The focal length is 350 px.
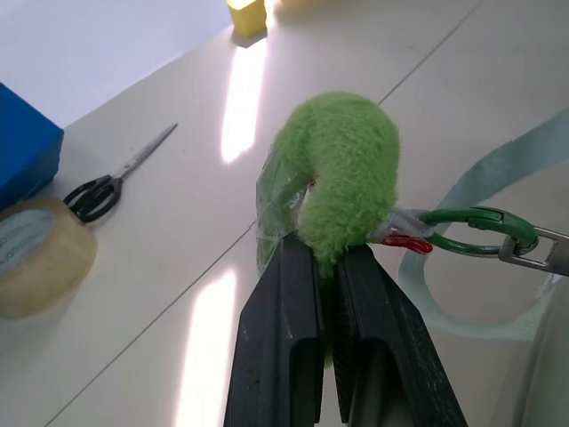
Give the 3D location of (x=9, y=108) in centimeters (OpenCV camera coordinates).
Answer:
(-28.5, -11.1, 35.8)

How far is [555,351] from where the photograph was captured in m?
0.199

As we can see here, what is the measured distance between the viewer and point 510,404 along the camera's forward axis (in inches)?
7.47

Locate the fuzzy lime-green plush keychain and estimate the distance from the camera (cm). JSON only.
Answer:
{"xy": [342, 190], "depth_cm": 8.0}

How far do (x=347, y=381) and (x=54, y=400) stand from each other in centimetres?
27.9

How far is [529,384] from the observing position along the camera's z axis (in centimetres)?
19.4

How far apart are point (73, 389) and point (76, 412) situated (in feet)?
0.062

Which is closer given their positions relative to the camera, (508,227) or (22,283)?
(508,227)

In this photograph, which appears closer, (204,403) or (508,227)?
(508,227)

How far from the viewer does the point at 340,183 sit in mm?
81

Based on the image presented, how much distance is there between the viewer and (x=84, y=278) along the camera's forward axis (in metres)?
0.332

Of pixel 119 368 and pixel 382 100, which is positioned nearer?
pixel 119 368

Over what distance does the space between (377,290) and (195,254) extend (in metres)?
0.268

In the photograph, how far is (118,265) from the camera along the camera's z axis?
0.332 metres

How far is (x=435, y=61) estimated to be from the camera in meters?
0.432

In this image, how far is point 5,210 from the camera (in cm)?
36.5

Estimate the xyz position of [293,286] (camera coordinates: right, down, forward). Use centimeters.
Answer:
(0.2, 1.4, 6.8)
